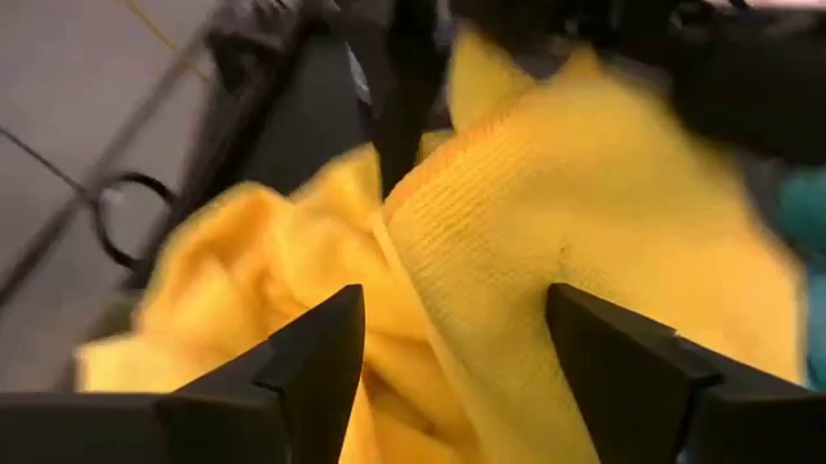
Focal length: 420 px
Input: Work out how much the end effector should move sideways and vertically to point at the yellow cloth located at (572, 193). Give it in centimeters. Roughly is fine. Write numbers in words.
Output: Right by three centimetres and up by three centimetres.
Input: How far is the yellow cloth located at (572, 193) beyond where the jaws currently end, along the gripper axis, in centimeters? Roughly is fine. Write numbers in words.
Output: One centimetre.
